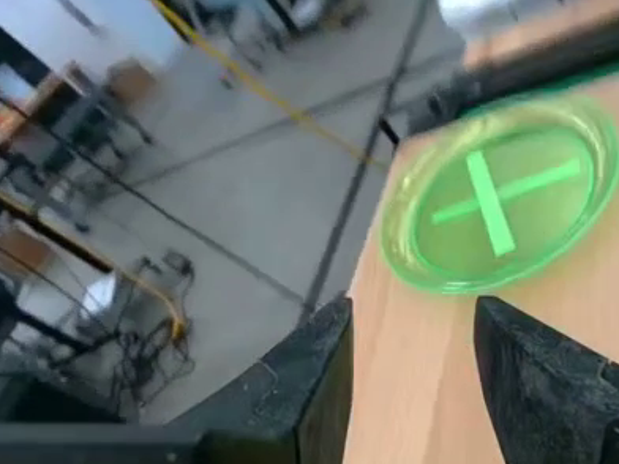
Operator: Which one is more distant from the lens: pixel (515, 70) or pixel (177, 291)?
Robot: pixel (177, 291)
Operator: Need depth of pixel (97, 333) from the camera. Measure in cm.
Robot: 280.1 cm
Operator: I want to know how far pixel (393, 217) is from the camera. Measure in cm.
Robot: 37.1 cm
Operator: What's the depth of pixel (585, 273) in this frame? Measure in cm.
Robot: 24.2 cm
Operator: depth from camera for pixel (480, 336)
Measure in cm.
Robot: 9.8 cm
